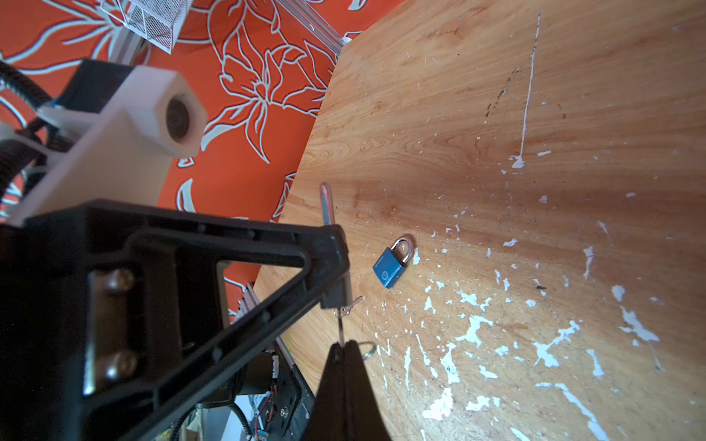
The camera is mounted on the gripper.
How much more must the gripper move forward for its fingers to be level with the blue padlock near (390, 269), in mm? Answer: ~186 mm
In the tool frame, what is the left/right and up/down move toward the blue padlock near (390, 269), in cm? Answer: 6.0 cm to the right; 11.2 cm down
